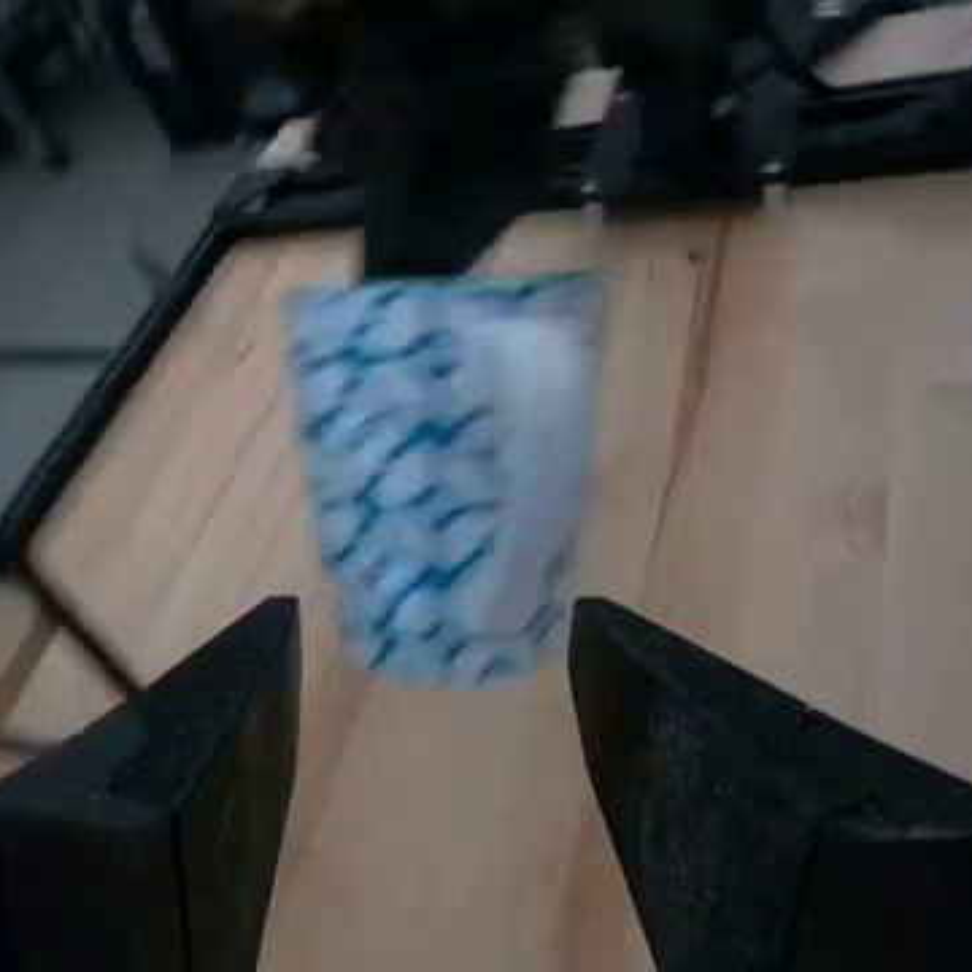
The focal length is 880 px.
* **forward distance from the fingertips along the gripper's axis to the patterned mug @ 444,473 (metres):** 0.09
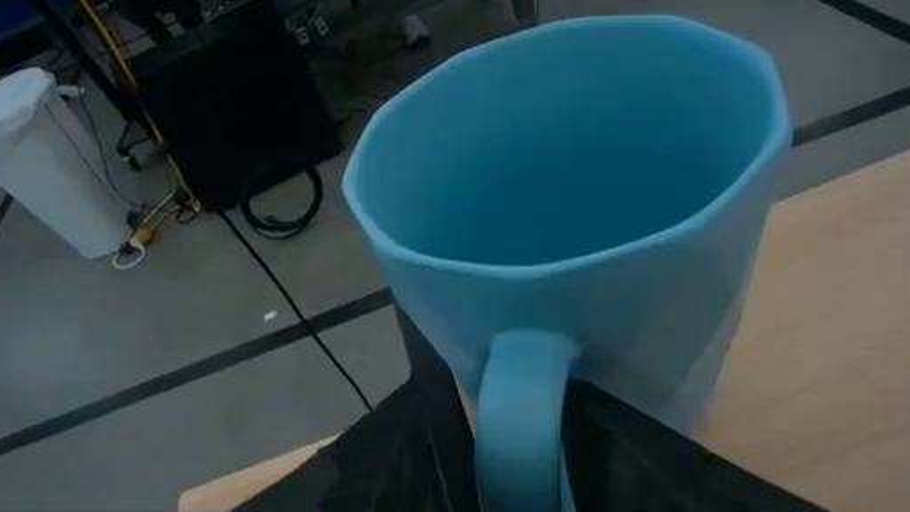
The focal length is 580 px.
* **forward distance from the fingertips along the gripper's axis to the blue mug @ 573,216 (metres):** 0.07
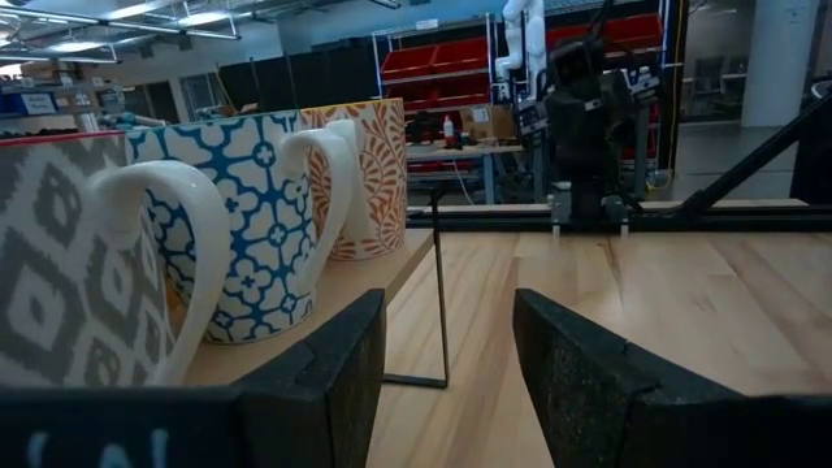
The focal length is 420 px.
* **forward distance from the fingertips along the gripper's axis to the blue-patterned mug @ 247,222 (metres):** 0.09
